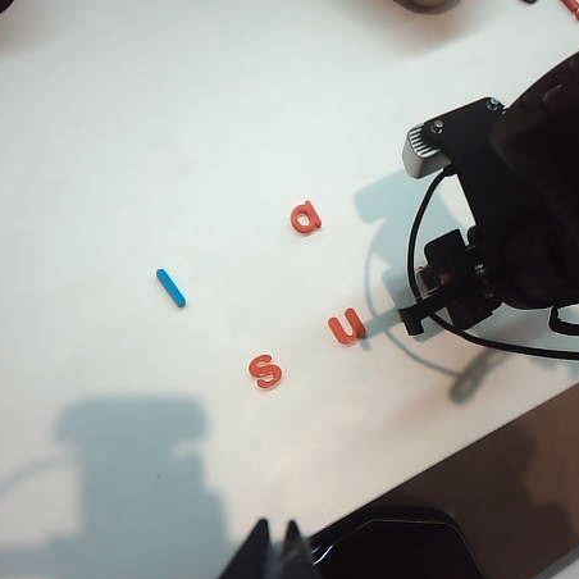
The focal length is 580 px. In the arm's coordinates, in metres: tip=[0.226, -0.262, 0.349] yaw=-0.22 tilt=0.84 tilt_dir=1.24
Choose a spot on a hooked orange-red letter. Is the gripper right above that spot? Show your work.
Hooked orange-red letter: at (268, 372)
Spot straight below the gripper: (257, 516)
Error right in the picture ≈ 0.002 m
Error up in the picture ≈ 0.098 m
Picture right, in the arm's axes = (cos(yaw), sin(yaw)) = (cos(-0.22), sin(-0.22)) = (0.976, -0.218)
Picture up, in the arm's axes = (-sin(yaw), cos(yaw)) = (0.218, 0.976)
Move = error right * picture right + error up * picture up = 0.002 * (0.976, -0.218) + 0.098 * (0.218, 0.976) = (0.023, 0.095) m
Goal = tip + move = (0.226, -0.262) + (0.023, 0.095) = (0.249, -0.167) m
Length of the move = sqrt(0.023^2 + 0.095^2) = 0.098 m
Lined up (within 0.02 m)? 0.098 >= 0.02, so no
